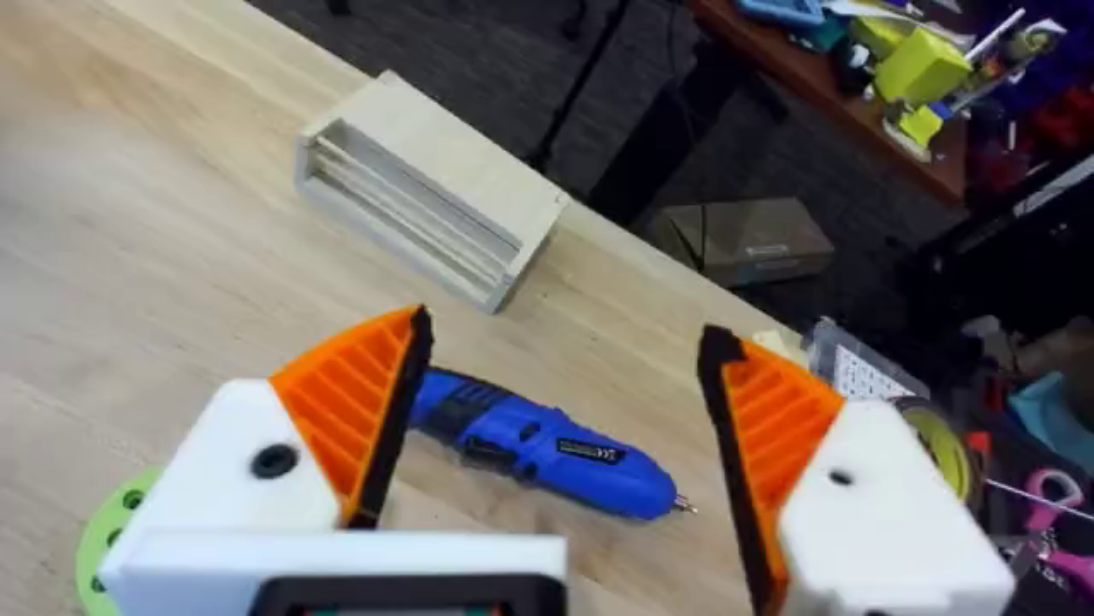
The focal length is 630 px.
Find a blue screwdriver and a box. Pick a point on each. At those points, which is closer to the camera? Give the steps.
Blue screwdriver: pixel (515, 435), depth ≈ 39.9 cm
Box: pixel (770, 245), depth ≈ 201.9 cm
Comparison: 39.9 < 201.9
Closer to the camera: blue screwdriver
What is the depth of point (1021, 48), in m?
1.269
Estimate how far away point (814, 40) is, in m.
1.301
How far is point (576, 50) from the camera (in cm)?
238.4
